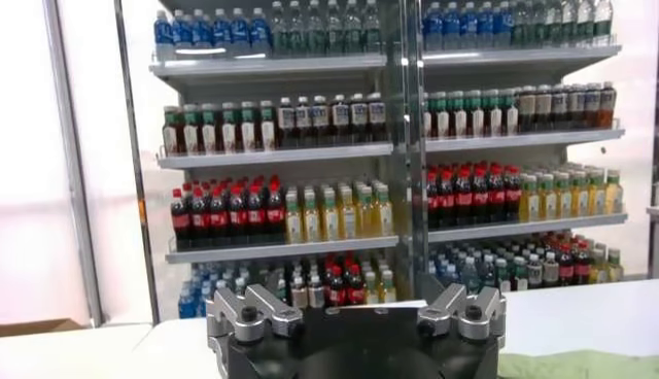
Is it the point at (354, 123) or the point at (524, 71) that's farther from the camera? the point at (524, 71)
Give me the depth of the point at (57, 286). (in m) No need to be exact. 1.9 meters
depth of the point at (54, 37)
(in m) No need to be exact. 1.7 meters
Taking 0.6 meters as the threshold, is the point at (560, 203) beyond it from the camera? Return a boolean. true
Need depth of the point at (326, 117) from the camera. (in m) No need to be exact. 1.3 meters
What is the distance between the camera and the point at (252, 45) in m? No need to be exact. 1.3 meters
